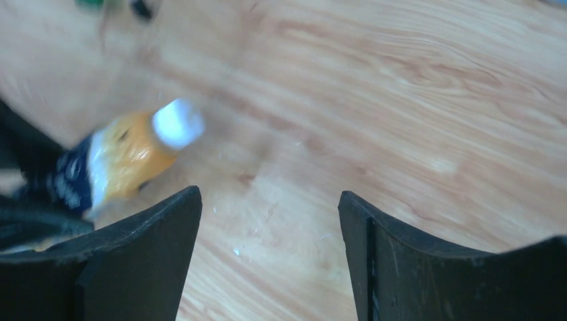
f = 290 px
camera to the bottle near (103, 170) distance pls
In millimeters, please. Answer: 184 millimeters.
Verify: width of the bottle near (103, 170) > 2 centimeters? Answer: Yep.
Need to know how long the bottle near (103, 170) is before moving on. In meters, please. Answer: 0.113 meters.
